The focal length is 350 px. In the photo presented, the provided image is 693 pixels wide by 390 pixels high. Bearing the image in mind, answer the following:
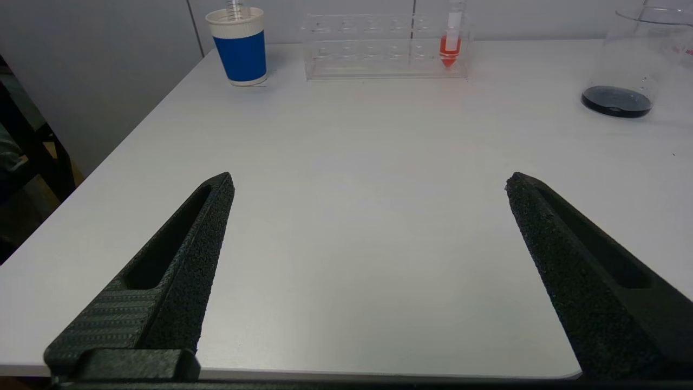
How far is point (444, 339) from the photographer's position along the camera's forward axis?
216 mm

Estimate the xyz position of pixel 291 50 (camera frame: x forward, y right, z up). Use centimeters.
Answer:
(63.2, -9.4, 25.7)

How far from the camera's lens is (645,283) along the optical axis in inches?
2.95

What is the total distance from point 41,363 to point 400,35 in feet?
2.160

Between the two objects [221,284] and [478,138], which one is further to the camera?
[478,138]

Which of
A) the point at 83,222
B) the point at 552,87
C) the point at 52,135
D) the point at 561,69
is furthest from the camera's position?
the point at 52,135

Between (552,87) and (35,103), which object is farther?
(35,103)

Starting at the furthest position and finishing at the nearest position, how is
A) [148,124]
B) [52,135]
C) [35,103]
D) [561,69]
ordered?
[52,135] > [35,103] > [561,69] > [148,124]

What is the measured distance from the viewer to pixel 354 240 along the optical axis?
0.281 meters

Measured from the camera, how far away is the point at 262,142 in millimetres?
396

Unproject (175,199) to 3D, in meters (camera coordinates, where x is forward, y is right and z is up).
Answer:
(0.328, -0.157, -0.007)

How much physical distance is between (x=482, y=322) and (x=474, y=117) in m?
0.272

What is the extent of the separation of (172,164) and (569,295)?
0.375m

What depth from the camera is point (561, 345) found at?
210mm

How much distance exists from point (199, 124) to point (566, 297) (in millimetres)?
435

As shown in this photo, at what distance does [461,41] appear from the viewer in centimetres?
49.3

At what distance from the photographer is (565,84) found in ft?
1.587

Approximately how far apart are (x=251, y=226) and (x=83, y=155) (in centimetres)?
88.2

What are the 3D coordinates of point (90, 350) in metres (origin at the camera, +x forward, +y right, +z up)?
(0.061, -0.045, -0.028)

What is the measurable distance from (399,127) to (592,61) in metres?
0.379

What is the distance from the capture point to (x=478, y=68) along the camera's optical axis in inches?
21.07

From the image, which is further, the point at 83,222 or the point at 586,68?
the point at 586,68

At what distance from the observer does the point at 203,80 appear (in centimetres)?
54.0
